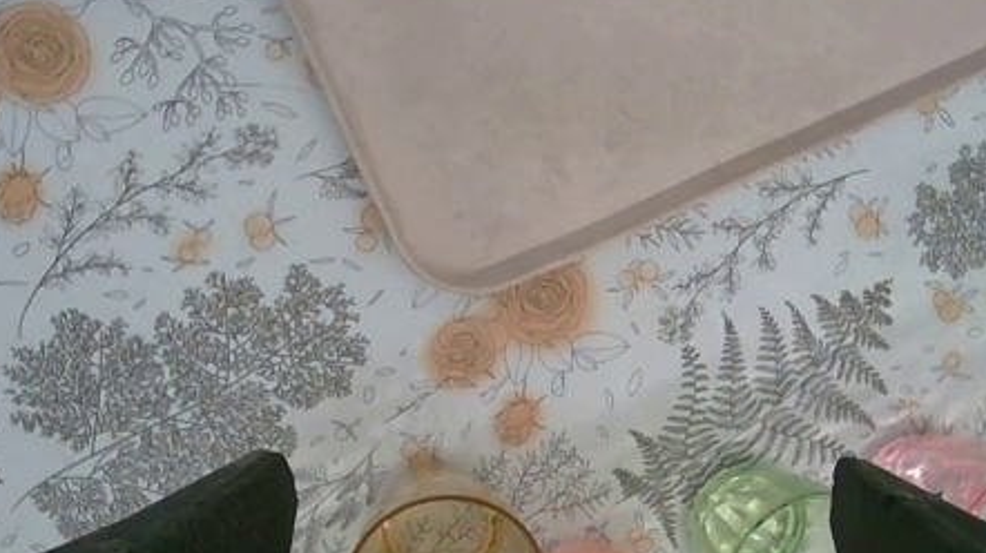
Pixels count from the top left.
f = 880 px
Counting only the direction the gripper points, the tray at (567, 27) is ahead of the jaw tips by 0.26 m.
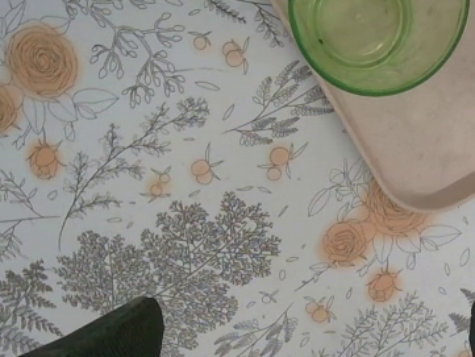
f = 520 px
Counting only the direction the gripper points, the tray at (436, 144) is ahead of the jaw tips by 0.16 m.
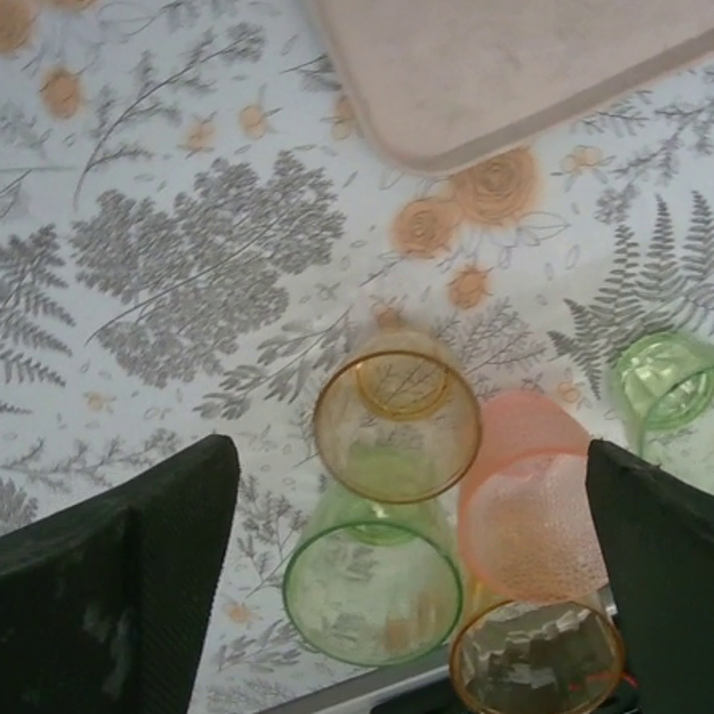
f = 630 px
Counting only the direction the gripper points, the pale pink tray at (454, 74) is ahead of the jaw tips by 0.21 m.
